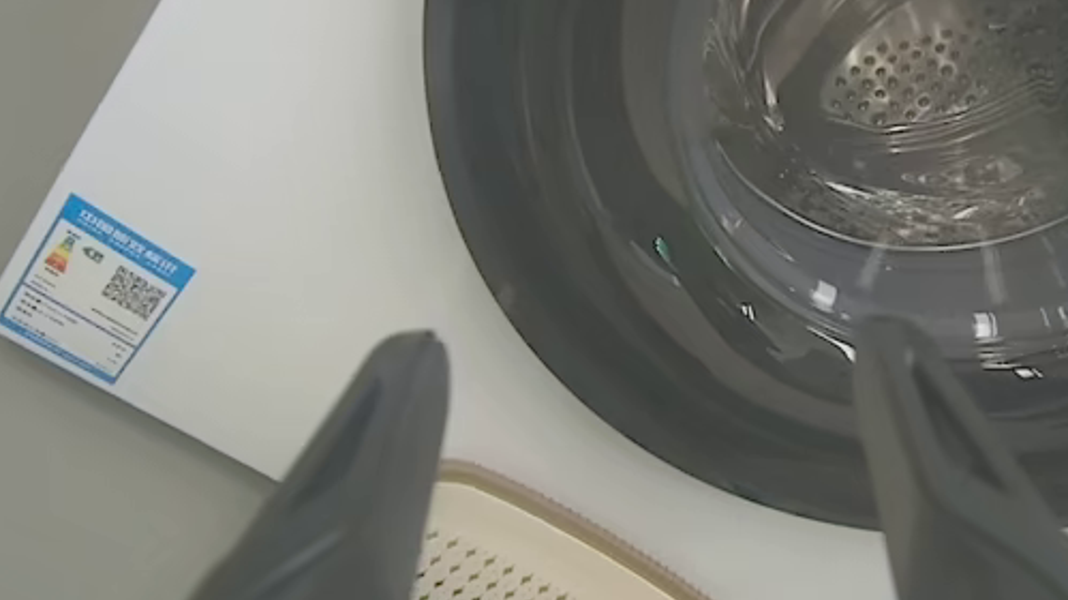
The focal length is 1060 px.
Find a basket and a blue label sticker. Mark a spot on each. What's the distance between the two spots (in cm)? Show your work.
Basket: pixel (542, 598), depth ≈ 61.4 cm
Blue label sticker: pixel (95, 288), depth ≈ 53.5 cm
Difference in the image plane ≈ 28.6 cm
Depth difference = 61.4 - 53.5 = 7.9 cm
Straight-line distance = √(difference in the image plane² + depth difference²) = √(28.6² + 7.9²) = 29.7 cm
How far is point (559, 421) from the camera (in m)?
0.576
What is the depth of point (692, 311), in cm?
50.9
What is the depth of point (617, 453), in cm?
58.9
